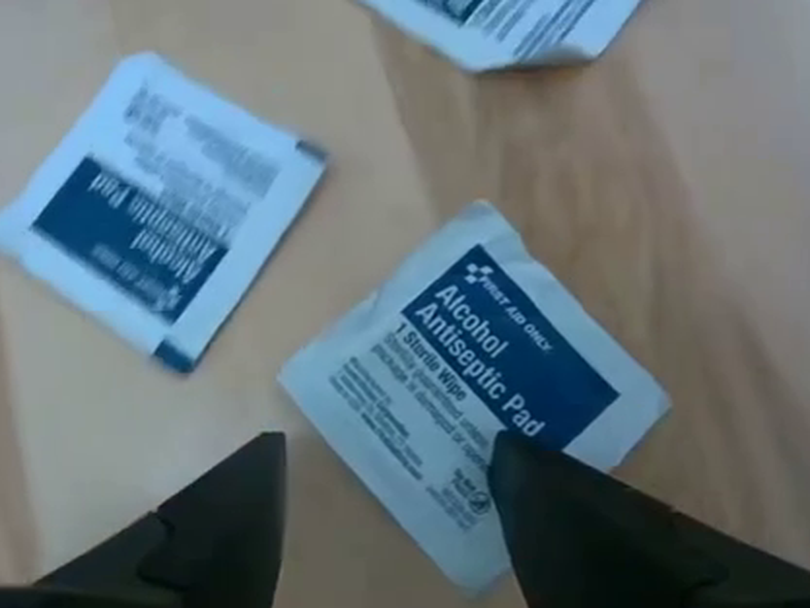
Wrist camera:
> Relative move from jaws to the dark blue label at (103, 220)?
left: 4.9 cm, then up: 4.1 cm, then forward: 1.0 cm
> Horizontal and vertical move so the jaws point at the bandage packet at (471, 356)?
right: 1.0 cm, then up: 2.2 cm
